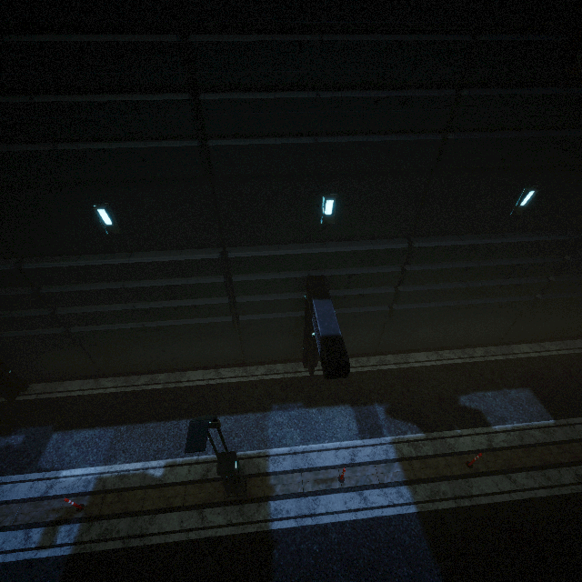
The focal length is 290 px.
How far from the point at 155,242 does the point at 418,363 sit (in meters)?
11.6

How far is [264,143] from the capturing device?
22.9ft

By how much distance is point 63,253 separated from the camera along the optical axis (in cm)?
858

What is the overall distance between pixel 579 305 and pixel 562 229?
438 centimetres

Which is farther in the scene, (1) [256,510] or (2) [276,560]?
(1) [256,510]

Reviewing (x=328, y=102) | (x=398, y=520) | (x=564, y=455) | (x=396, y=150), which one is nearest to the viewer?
(x=328, y=102)

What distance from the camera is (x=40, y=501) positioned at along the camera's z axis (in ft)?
29.9

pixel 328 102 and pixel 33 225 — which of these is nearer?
pixel 328 102

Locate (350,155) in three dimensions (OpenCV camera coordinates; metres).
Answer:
(1.50, -3.42, 7.33)

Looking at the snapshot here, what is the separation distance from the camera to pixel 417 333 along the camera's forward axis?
12711 millimetres

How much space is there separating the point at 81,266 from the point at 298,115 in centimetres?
752

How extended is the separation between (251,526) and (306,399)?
14.5 feet

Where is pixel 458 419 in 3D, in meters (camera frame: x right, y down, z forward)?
(6.37, 4.89, 11.05)

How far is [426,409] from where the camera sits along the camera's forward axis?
11.4 meters

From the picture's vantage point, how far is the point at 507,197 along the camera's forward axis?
8.78m

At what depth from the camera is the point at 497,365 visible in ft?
42.3

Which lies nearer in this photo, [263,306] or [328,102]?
[328,102]

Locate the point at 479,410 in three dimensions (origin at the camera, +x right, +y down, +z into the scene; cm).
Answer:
(734, 465, 1132)

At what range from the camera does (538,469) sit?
9.80 metres

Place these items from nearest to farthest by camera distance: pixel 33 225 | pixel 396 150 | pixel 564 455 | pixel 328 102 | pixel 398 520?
pixel 328 102
pixel 396 150
pixel 33 225
pixel 398 520
pixel 564 455

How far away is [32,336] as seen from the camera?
408 inches

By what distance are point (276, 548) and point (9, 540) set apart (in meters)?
7.73

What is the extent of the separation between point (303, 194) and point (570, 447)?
12.8 meters
